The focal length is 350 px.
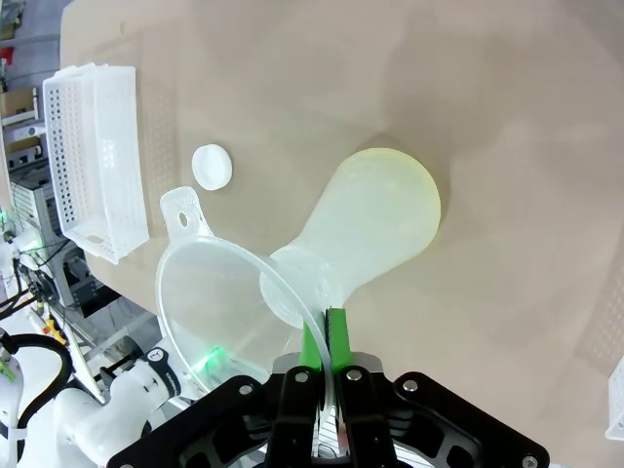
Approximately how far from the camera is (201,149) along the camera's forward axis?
388mm

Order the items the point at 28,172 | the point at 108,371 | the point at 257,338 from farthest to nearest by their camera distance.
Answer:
the point at 108,371, the point at 28,172, the point at 257,338

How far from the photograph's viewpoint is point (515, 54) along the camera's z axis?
0.218 metres

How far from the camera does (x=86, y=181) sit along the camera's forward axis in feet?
1.824

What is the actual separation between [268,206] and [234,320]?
22.0cm

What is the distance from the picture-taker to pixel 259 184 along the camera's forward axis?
376 millimetres

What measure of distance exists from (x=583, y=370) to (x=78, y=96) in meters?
0.827

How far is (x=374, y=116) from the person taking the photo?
293 millimetres

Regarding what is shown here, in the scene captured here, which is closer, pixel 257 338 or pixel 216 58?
pixel 257 338

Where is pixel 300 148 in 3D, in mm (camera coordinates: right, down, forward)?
(-15, -89, 339)

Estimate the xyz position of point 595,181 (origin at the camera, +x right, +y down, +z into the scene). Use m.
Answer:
(0.227, -0.047, 0.220)

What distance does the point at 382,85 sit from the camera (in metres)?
0.279

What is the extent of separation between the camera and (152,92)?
406mm

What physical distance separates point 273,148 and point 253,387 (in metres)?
0.288

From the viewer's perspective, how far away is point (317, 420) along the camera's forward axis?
91 mm

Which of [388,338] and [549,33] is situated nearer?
[549,33]

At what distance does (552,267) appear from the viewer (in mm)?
262

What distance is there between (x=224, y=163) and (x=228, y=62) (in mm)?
113

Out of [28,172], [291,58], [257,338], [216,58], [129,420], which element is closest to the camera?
[257,338]

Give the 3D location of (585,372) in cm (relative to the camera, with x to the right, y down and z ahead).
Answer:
(27.9, 13.8, 27.0)

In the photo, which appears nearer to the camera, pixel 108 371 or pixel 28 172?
pixel 28 172

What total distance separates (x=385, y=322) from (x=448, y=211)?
0.140 m

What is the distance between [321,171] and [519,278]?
212mm
